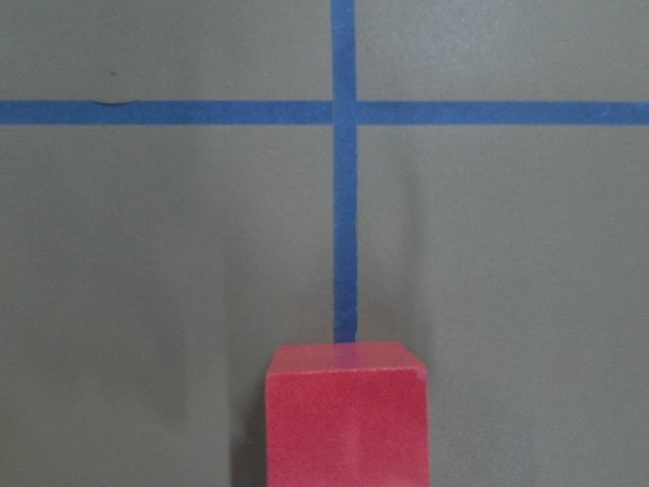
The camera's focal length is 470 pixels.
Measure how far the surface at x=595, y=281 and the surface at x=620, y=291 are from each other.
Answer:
1.1 cm
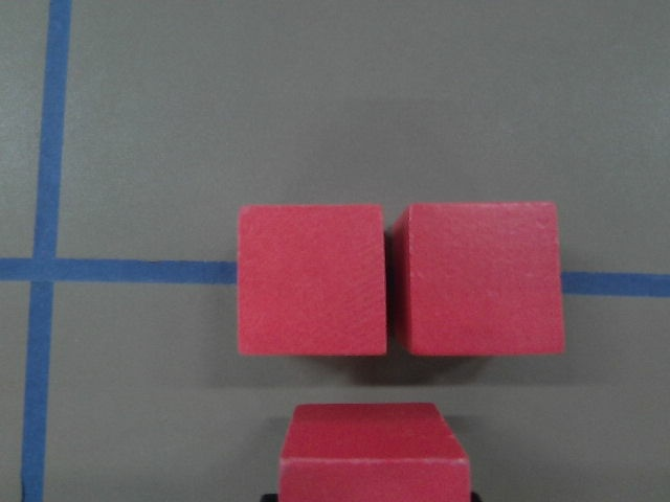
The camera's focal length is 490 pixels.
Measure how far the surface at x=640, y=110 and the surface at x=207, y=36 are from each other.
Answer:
19.9 cm
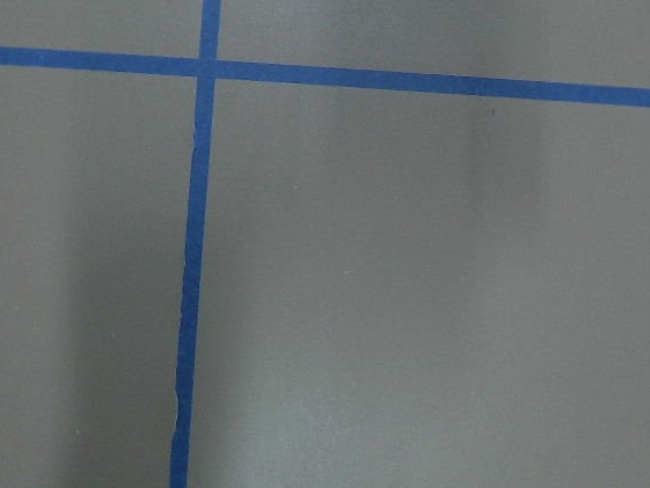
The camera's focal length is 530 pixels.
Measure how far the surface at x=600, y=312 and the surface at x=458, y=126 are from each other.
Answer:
13.4 cm
